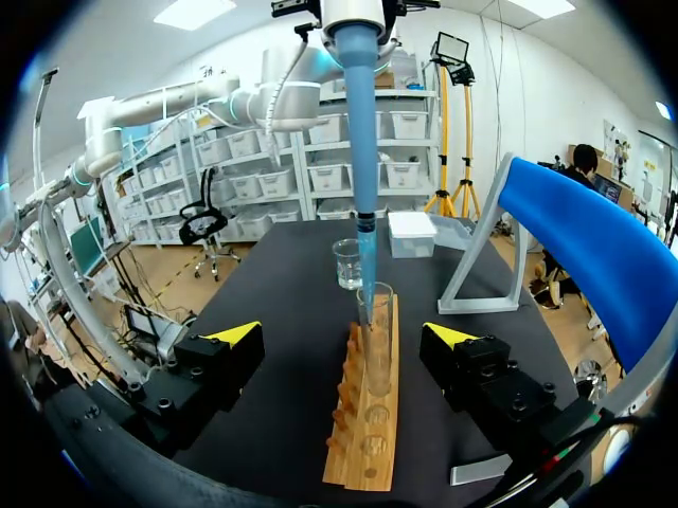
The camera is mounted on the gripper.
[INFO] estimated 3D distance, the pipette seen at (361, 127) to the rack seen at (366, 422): 0.21 m.
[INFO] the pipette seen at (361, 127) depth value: 0.07 m.
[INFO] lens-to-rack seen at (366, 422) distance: 0.15 m.
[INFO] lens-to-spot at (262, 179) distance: 1.80 m.
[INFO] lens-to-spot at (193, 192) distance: 2.08 m.
